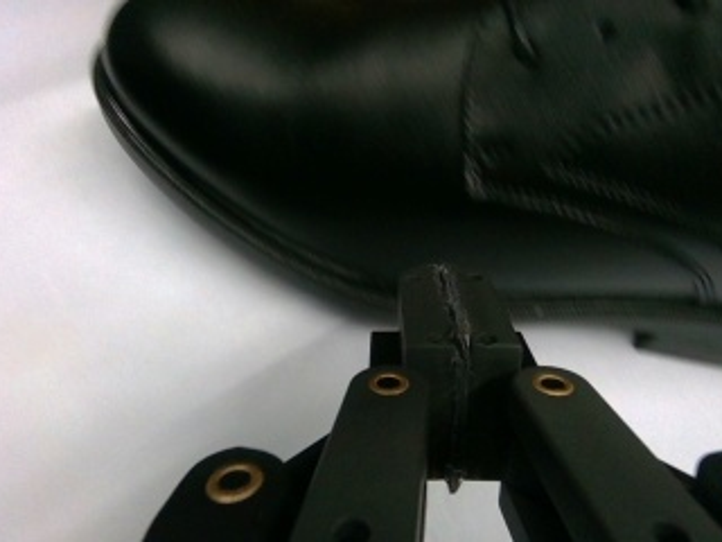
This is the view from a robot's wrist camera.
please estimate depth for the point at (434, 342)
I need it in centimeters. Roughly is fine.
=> 8 centimeters
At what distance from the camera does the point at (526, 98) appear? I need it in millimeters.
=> 112 millimeters
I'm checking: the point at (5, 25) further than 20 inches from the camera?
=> No
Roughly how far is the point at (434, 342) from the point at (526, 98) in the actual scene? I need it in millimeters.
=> 67 millimeters
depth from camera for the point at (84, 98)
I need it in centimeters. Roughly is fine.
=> 22 centimeters
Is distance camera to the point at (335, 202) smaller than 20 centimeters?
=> Yes
